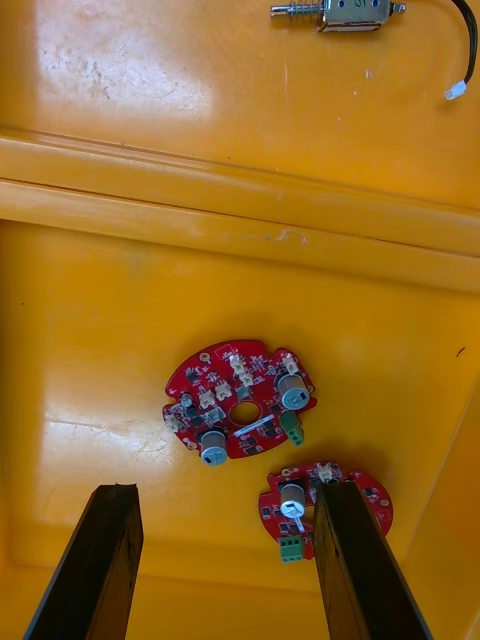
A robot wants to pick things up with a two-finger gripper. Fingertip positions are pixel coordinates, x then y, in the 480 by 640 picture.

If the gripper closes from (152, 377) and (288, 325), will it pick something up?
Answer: Yes

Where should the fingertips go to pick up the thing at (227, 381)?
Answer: [[240, 324], [289, 443]]

